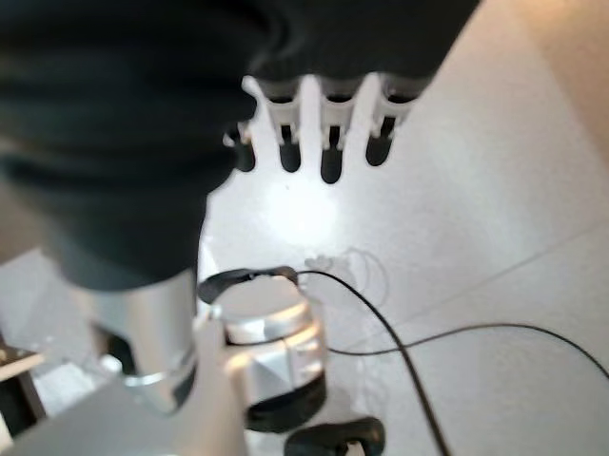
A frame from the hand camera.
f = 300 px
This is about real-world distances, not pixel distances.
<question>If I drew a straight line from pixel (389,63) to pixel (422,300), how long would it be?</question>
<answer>586 millimetres</answer>
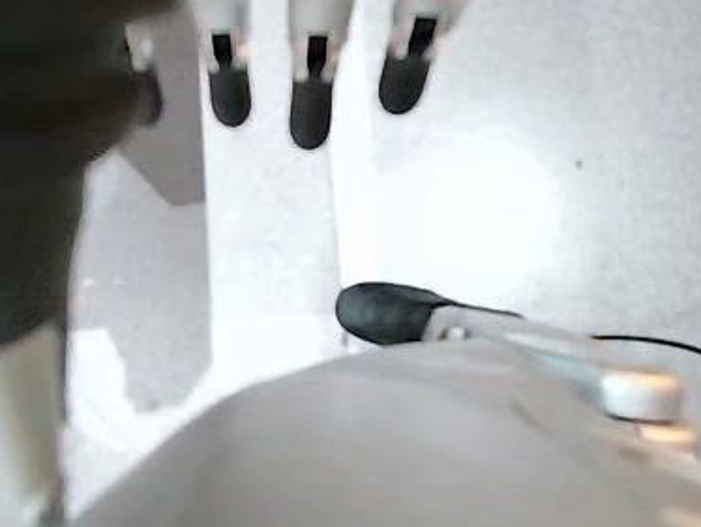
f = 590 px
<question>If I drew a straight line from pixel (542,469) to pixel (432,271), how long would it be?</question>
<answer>556 millimetres</answer>
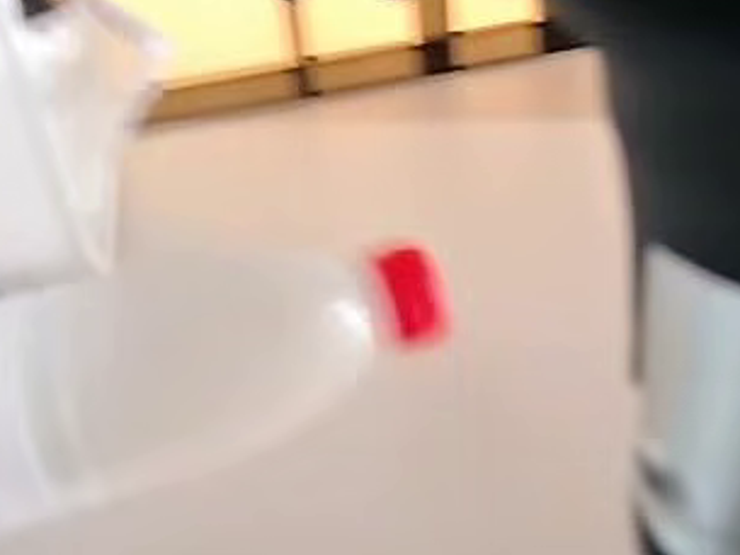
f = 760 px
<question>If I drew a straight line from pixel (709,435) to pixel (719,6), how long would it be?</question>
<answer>43 millimetres</answer>
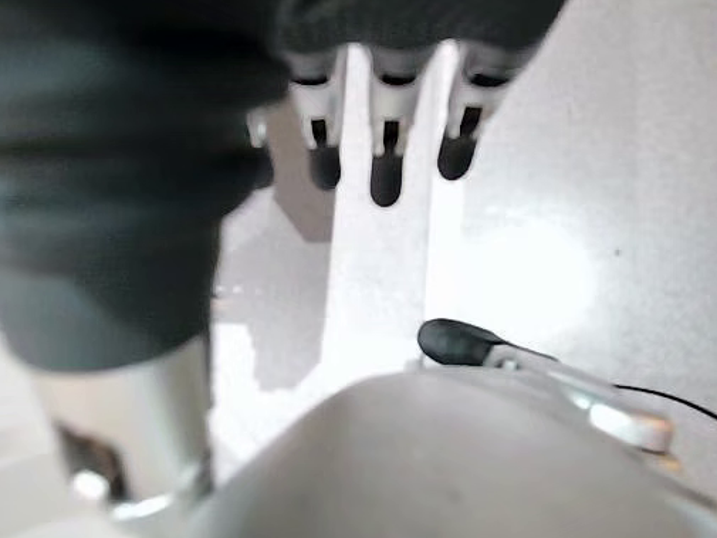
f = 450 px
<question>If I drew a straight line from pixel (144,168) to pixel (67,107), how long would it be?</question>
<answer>14 millimetres</answer>
